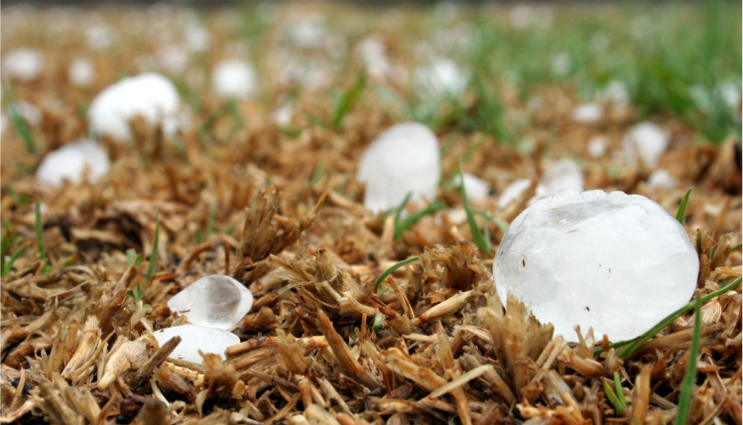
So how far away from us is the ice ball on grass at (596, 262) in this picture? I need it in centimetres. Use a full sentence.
Seen from the camera, the ice ball on grass at (596, 262) lies at a depth of 19.6 cm.
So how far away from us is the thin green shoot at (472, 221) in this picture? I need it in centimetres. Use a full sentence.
Seen from the camera, the thin green shoot at (472, 221) lies at a depth of 24.4 cm.
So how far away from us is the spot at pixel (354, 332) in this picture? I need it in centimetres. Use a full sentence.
Seen from the camera, the spot at pixel (354, 332) lies at a depth of 22.0 cm.
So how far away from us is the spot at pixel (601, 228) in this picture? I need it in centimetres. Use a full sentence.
Seen from the camera, the spot at pixel (601, 228) lies at a depth of 19.8 cm.
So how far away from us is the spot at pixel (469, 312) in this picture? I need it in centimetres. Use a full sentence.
Seen from the camera, the spot at pixel (469, 312) lies at a depth of 22.5 cm.
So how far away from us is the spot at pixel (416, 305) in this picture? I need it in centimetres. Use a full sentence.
Seen from the camera, the spot at pixel (416, 305) lies at a depth of 22.8 cm.
